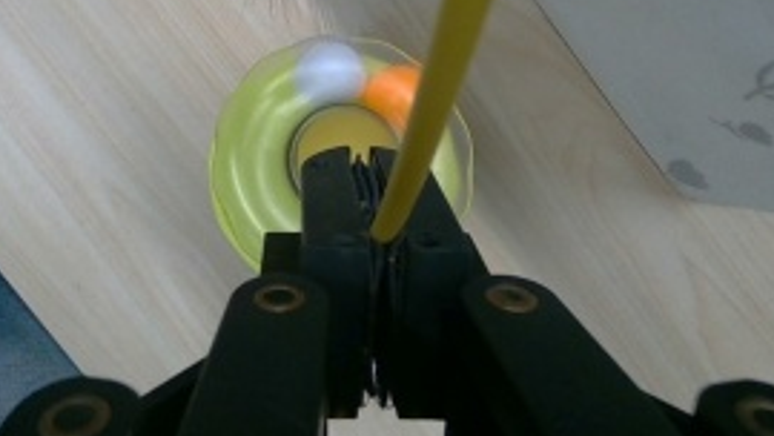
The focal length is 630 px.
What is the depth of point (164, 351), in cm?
29.1
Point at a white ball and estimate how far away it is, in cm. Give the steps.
Location: (331, 73)
Opposite edges: (296, 73), (362, 73)
Apparent size = 362 − 296 = 66 px
Actual size ≈ 1.8 cm
Distance from the camera = focal length × actual size / apparent size = 630 × 1.8 / 66 = 17.2 cm
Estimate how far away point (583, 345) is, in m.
0.065
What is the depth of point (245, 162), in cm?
17.3
